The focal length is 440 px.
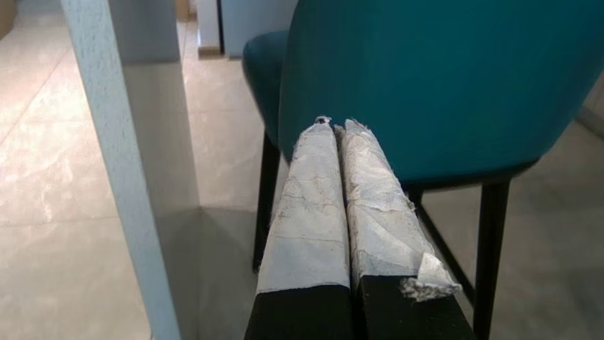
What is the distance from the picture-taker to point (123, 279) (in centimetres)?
110.0

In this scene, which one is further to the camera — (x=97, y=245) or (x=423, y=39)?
(x=97, y=245)

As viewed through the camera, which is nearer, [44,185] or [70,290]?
[70,290]

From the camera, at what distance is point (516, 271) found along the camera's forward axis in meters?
1.17

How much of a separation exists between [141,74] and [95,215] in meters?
0.90

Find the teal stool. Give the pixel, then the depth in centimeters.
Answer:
(472, 39), 39.9 centimeters

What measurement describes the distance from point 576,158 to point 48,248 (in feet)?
5.81

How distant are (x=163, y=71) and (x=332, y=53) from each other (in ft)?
1.35

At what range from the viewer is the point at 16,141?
5.206ft

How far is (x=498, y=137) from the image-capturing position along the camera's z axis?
50.8 centimetres

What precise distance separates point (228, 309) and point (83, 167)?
2.607ft

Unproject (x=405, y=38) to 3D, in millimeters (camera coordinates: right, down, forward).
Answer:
(92, -117, 386)

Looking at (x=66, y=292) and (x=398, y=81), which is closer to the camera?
(x=398, y=81)

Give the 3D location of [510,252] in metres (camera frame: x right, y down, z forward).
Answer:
(0.578, 0.229, 1.220)

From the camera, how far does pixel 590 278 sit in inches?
45.52

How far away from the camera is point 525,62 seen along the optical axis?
0.43 metres

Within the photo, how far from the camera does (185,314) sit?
77.5cm

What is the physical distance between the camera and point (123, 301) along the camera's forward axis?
1048 mm
